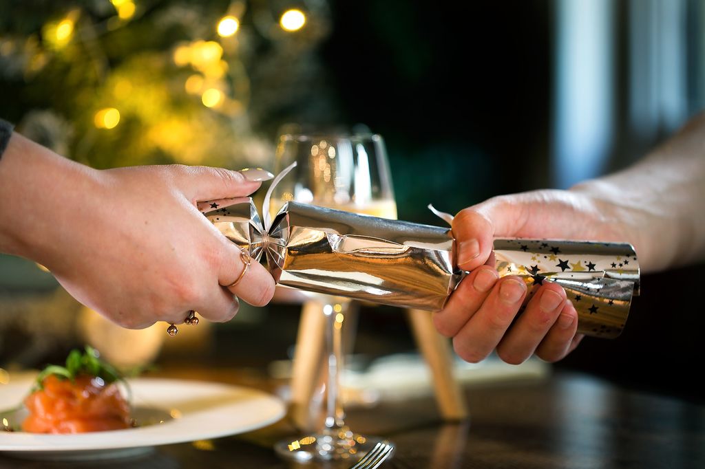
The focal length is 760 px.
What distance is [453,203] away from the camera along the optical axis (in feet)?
10.6

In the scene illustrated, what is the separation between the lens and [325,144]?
795 millimetres

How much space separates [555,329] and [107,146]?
1.11m

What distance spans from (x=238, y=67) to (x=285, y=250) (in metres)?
1.23

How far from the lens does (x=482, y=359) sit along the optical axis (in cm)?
75

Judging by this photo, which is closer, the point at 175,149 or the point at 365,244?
the point at 365,244

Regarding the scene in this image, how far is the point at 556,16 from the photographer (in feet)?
9.49

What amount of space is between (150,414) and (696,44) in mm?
2252

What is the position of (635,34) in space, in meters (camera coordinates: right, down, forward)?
(0.97, -0.69, 2.60)

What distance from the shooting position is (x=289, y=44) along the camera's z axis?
5.86 feet

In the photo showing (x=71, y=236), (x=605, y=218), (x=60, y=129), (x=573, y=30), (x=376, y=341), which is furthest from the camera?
(x=573, y=30)

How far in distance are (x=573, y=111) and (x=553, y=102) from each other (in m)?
0.08

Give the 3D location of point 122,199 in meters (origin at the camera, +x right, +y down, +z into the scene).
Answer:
(-0.17, -0.03, 0.56)

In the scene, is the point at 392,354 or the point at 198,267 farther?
the point at 392,354

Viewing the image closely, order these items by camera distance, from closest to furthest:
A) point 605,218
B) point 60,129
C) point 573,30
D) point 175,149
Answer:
point 605,218
point 60,129
point 175,149
point 573,30

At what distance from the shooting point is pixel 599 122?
2.81m

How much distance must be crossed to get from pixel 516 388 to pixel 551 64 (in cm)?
213

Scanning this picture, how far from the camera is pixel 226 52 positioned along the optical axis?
1.65 metres

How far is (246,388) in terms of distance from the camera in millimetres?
967

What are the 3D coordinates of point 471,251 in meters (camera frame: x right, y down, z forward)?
(0.10, 0.01, 0.62)

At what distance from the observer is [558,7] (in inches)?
113

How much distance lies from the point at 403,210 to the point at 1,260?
154 centimetres

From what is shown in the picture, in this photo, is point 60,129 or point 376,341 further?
point 376,341
